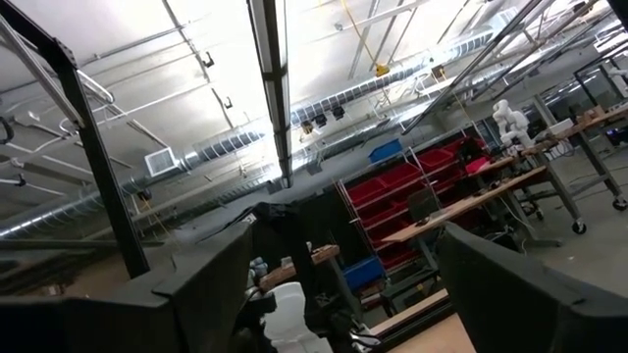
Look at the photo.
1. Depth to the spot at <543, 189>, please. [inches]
151.5 in
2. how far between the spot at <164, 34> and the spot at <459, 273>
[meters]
3.036 m
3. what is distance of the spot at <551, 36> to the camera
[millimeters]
4841 mm
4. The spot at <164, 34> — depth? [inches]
101.1 in
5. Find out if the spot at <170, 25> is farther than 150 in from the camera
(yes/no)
no
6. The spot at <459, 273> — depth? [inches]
3.5 in
